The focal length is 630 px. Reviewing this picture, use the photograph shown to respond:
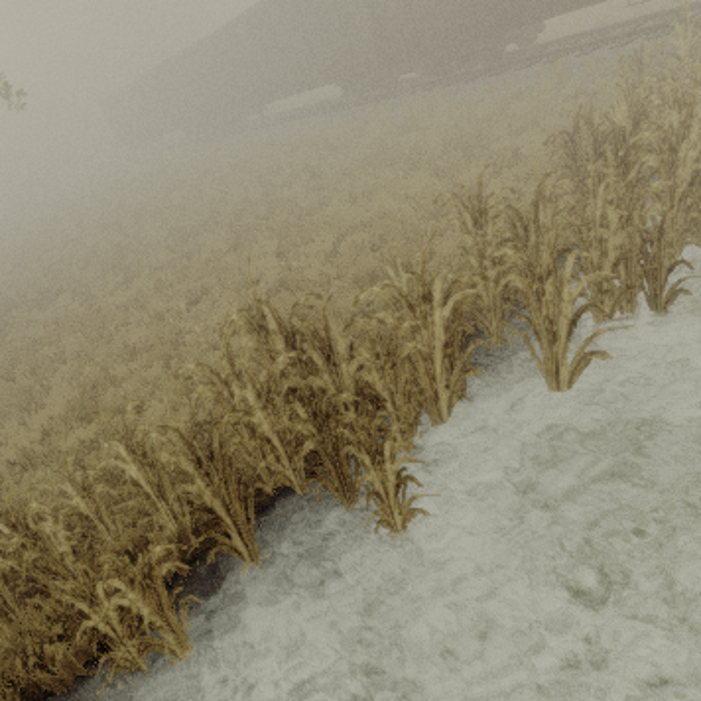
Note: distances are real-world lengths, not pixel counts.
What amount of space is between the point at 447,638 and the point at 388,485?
1.28 m

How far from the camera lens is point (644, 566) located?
4863 mm

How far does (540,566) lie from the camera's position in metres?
5.06

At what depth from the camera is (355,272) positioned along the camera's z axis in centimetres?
1058

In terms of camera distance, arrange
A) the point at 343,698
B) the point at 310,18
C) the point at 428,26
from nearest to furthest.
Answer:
the point at 343,698 < the point at 428,26 < the point at 310,18

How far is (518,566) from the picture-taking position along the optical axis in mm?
5104

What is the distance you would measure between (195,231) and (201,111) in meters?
22.9

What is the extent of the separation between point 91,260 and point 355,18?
1290cm

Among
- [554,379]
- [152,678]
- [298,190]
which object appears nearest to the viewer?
[152,678]

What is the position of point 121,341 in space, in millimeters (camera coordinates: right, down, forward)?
(-4387, -137, 11601)

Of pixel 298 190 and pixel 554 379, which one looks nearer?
pixel 554 379

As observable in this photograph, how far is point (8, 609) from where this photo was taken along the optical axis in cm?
495

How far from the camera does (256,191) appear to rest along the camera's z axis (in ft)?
67.3

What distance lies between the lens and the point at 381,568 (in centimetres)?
536

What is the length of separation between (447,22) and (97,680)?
2105cm

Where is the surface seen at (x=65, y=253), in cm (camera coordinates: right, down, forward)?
(-1103, -367, 2371)

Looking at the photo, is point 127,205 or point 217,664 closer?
point 217,664

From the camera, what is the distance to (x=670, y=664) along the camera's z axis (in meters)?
4.16

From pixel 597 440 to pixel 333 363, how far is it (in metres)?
2.57

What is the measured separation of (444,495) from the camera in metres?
6.00
